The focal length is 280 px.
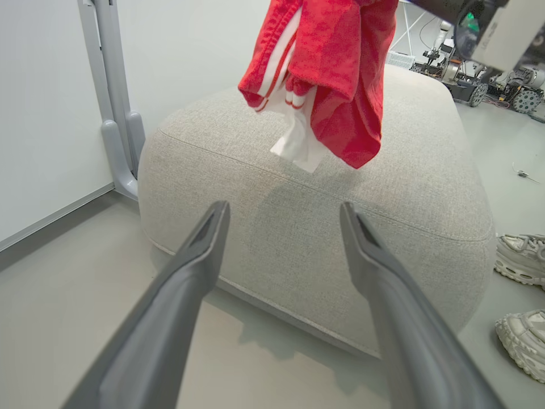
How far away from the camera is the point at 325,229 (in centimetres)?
35.2

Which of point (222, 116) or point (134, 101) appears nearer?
point (222, 116)

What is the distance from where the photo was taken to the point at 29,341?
0.459 meters

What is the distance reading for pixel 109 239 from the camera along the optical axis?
65.0 cm

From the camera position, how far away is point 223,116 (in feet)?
1.448

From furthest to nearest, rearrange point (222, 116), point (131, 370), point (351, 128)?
point (222, 116) > point (351, 128) > point (131, 370)

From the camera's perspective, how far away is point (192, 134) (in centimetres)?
41.8

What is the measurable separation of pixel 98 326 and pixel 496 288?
36.23 inches

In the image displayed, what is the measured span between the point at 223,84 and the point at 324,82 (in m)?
0.873

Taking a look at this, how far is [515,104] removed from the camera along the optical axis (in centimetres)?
251.9

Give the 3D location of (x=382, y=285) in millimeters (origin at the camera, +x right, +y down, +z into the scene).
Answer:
(30, 22, 74)

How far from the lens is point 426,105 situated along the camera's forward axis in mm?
628

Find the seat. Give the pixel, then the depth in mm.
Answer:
[367,187], 352 mm

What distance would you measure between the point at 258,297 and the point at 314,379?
18.0cm

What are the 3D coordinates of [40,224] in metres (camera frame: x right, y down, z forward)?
(-0.483, 0.041, 0.571)

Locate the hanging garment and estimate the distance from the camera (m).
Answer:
(338, 68), 0.191 m

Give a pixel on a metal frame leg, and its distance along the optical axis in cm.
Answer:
(117, 113), 64.3 cm

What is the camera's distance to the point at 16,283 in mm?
531

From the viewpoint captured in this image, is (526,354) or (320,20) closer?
(320,20)

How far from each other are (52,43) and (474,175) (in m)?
0.731
